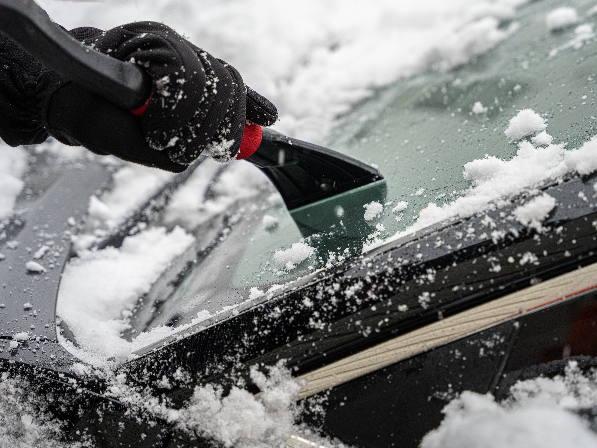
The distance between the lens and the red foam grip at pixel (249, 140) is 0.370 meters.
